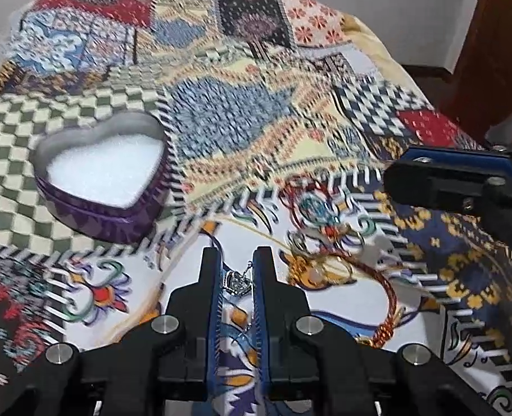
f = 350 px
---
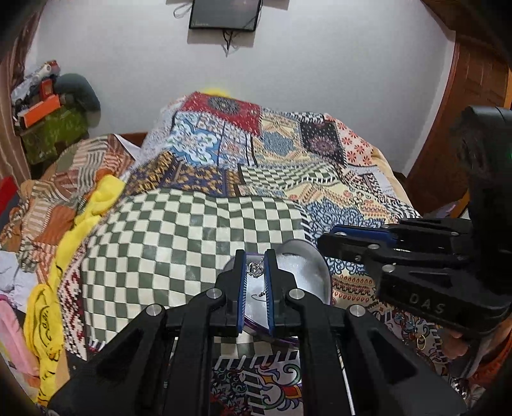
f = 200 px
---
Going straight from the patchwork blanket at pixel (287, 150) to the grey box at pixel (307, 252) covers 39.2 centimetres.
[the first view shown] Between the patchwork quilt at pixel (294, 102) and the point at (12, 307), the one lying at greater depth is the patchwork quilt at pixel (294, 102).
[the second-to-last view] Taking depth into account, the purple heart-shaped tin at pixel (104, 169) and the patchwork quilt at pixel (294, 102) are 16.6 centimetres apart.
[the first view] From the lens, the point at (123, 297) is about 17.2 centimetres away.
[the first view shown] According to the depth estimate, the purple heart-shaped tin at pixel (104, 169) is 21.8 centimetres from the camera.
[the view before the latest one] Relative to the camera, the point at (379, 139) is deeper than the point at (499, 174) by 21.4 centimetres.
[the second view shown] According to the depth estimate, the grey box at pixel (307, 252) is 18.5 centimetres from the camera.
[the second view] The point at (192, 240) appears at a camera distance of 19.0 centimetres.
